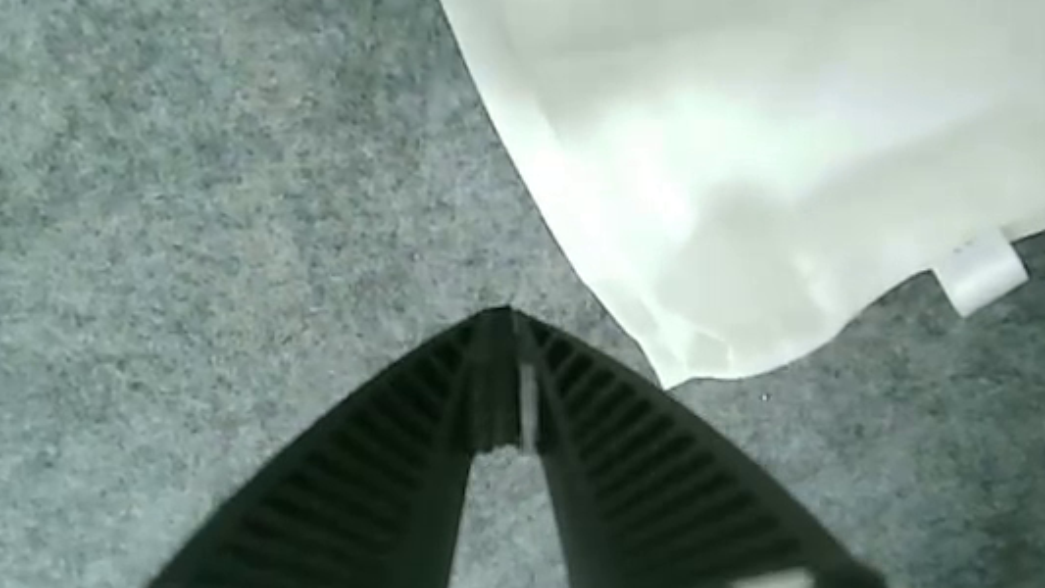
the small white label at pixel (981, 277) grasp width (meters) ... 0.015
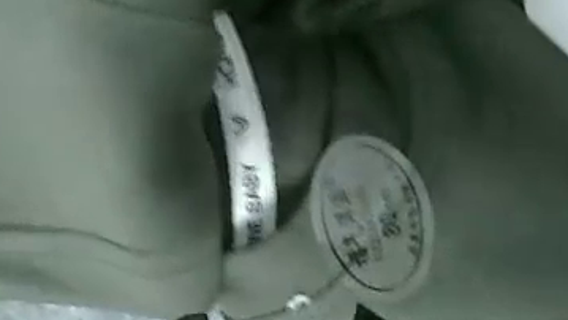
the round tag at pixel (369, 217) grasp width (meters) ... 0.034
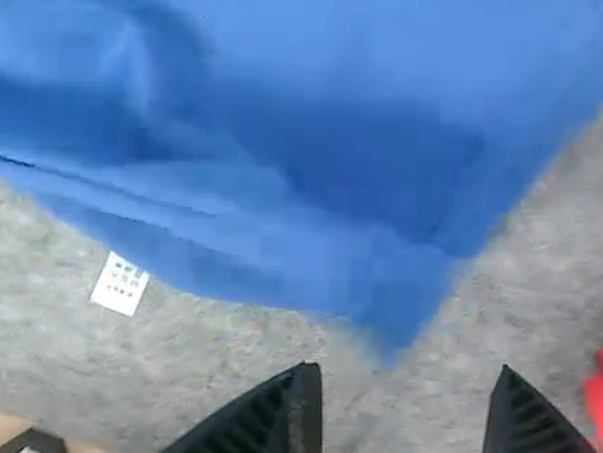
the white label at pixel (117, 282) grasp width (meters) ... 0.016
